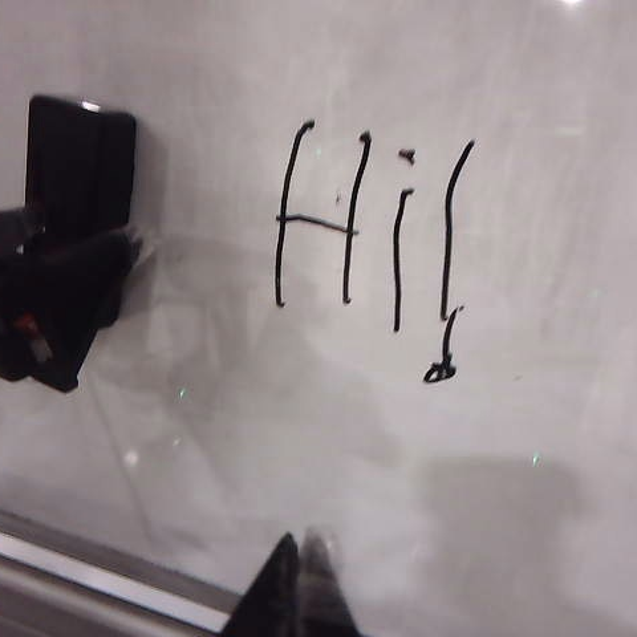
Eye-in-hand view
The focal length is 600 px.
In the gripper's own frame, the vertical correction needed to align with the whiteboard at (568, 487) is 6.1 inches down.
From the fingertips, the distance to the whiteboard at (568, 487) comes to 9.8 inches.
